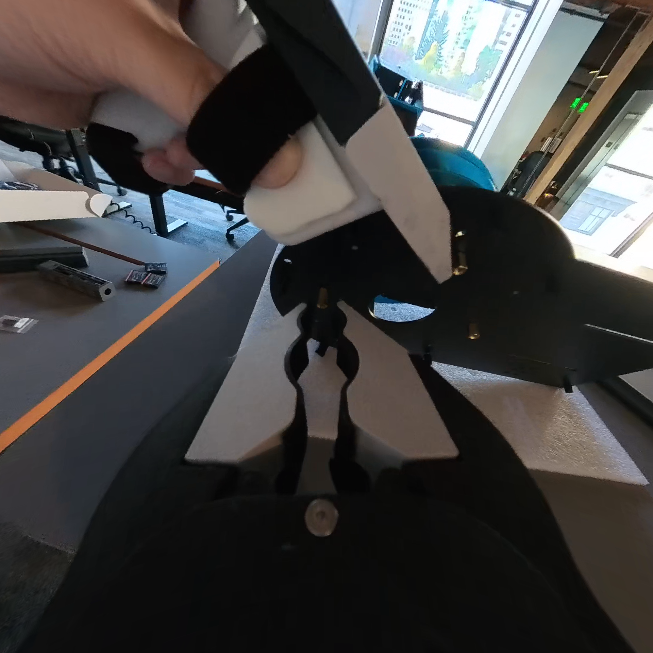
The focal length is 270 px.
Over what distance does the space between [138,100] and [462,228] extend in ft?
0.430

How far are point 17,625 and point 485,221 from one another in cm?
31.1

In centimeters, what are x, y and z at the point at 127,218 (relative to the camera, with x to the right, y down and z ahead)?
(-163.7, -89.0, 225.2)

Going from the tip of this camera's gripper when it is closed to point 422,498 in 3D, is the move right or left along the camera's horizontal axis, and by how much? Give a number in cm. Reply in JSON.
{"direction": "right", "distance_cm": 2.0}

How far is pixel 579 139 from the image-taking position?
292.1 centimetres

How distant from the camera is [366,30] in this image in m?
2.554

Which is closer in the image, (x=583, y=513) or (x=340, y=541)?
(x=340, y=541)

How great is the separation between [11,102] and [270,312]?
0.176 m

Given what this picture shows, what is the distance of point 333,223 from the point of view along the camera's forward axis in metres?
0.100

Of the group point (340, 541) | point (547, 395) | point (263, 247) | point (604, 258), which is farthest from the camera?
point (604, 258)

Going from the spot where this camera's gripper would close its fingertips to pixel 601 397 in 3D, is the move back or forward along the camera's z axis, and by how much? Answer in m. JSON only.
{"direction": "forward", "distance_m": 0.112}

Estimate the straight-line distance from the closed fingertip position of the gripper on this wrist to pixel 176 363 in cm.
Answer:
11.6

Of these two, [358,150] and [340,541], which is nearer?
[340,541]

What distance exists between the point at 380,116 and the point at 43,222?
47.64 inches

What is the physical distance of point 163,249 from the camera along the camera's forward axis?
88.8cm

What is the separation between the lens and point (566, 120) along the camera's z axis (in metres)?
3.032

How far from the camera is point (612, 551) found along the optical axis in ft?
0.533

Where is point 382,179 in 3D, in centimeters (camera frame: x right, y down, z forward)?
(1.7, -4.4, 8.2)

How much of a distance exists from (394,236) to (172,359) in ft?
0.550

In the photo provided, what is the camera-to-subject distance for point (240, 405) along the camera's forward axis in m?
0.077

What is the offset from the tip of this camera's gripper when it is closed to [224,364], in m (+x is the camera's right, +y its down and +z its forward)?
(-0.033, 0.026, -0.061)

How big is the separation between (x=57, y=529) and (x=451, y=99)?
3.793 m

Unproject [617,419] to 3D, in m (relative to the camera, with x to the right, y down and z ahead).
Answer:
(0.262, 0.084, 0.247)

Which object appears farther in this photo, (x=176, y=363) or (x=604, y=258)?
(x=604, y=258)

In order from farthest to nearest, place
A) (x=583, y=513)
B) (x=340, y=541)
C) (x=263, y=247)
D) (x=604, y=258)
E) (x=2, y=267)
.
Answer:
(x=604, y=258), (x=2, y=267), (x=263, y=247), (x=583, y=513), (x=340, y=541)

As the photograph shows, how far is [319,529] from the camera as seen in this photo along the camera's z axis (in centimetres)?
5.4

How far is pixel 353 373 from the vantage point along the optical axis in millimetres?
94
